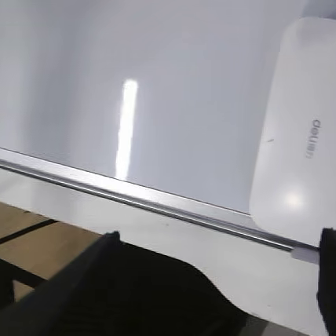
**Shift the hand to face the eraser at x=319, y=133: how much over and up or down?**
2.4 inches to the right / 0.1 inches up.

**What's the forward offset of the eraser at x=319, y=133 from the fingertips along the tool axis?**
4.4 inches.

